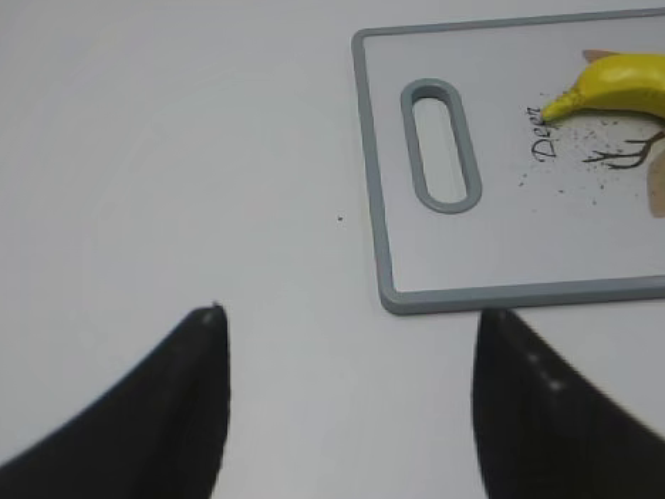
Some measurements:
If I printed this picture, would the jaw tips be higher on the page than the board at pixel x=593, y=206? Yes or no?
No.
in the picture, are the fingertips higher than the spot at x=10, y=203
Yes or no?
No.
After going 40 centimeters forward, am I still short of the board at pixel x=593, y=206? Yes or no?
no
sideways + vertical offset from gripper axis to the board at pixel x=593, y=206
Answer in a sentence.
It's 14.3 centimeters right and 8.6 centimeters down in the gripper's frame.
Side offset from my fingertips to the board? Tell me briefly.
From here, 14.3 centimeters right.
